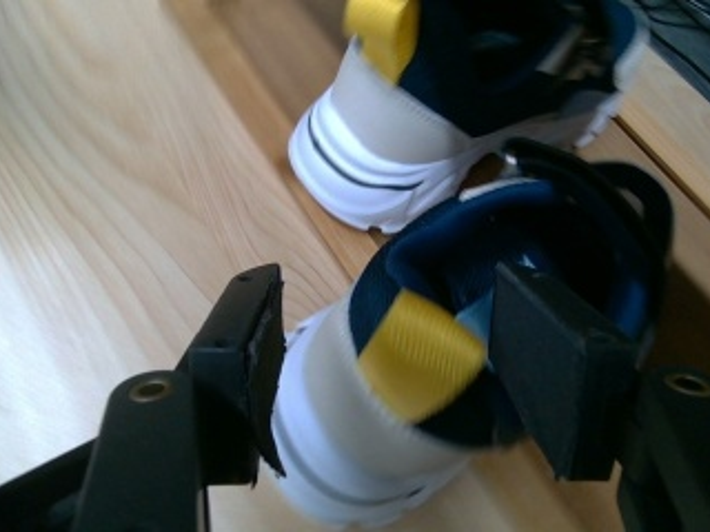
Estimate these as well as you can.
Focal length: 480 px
(1) Depth to pixel x=29, y=315, please. Round it.
Solution: Approx. 21 centimetres
(2) Is the camera more than 10 centimetres away from pixel x=276, y=171? (Y/N)
Solution: Y
(3) What's the z-distance of pixel x=360, y=395 from the camera? Round it.
Solution: Approx. 13 centimetres
